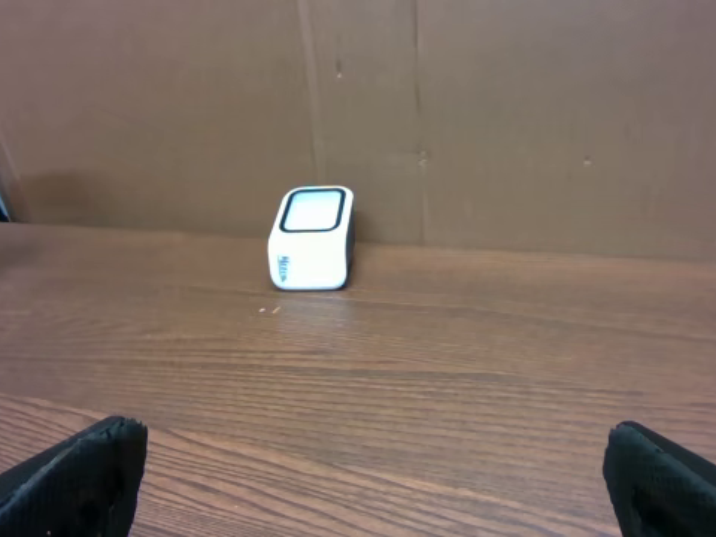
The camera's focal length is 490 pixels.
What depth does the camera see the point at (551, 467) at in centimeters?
The camera is 30.8cm from the point at (551, 467).

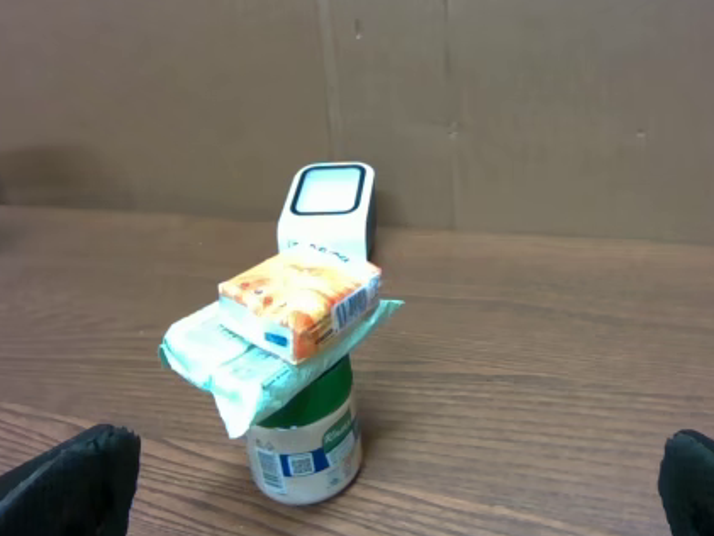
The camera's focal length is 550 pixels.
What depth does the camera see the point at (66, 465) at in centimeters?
The camera is 8.2cm from the point at (66, 465).

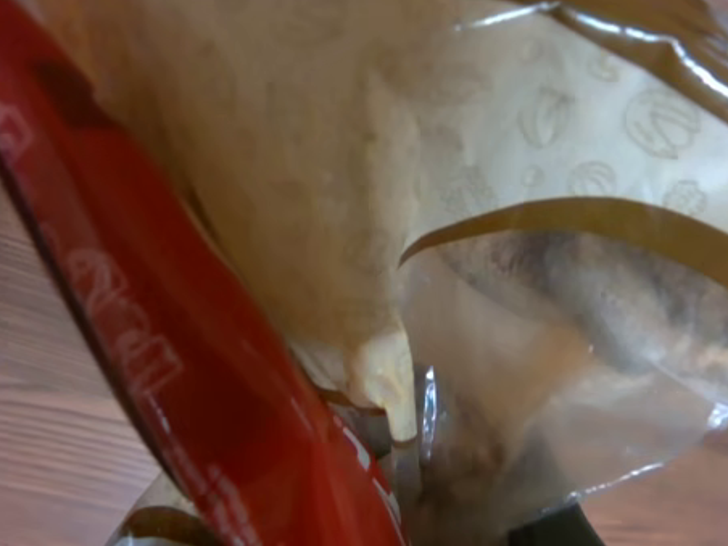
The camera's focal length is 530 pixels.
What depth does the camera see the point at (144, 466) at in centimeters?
The camera is 38.1cm from the point at (144, 466).

